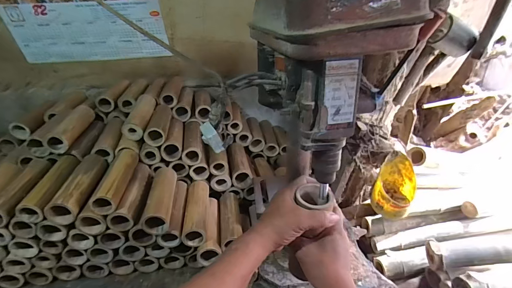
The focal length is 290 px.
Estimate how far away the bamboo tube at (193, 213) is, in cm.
71.2
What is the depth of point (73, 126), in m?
0.739
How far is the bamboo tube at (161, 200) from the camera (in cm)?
67.7
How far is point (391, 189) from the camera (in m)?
0.680
